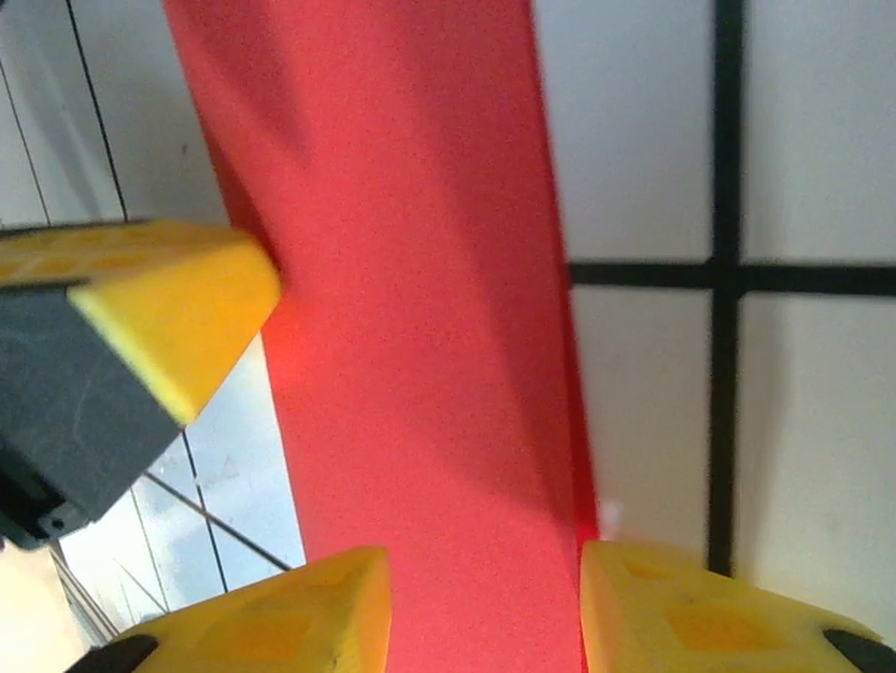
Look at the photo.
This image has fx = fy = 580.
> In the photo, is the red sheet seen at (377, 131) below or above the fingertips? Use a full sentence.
The red sheet seen at (377, 131) appears above the fingertips in the photo.
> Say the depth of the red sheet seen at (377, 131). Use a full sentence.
The image puts the red sheet at a depth of 10.4 cm.
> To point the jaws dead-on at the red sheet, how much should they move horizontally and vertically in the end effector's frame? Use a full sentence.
Centering the claw on the red sheet means moving it 1.9 cm left and 6.2 cm up.
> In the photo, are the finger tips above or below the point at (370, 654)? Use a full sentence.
The finger tips appear above the point at (370, 654) in the photo.
